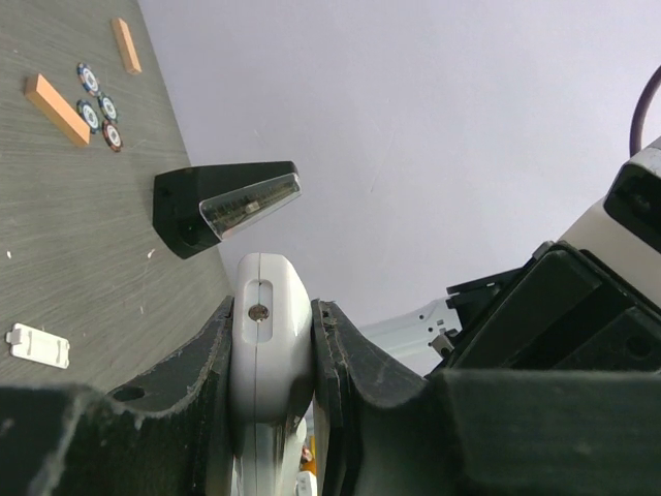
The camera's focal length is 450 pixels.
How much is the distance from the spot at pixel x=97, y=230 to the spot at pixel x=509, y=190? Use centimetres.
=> Looks like 70.6 centimetres.
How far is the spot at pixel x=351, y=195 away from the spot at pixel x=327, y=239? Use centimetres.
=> Roughly 9.4 centimetres in a straight line.
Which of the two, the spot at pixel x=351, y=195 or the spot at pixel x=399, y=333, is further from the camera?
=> The spot at pixel x=351, y=195 lies farther out.
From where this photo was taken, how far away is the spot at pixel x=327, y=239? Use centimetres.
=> 86.4 centimetres.
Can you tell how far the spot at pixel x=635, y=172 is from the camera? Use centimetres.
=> Looks like 17.1 centimetres.
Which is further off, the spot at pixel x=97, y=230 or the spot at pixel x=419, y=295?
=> Looks like the spot at pixel x=419, y=295.
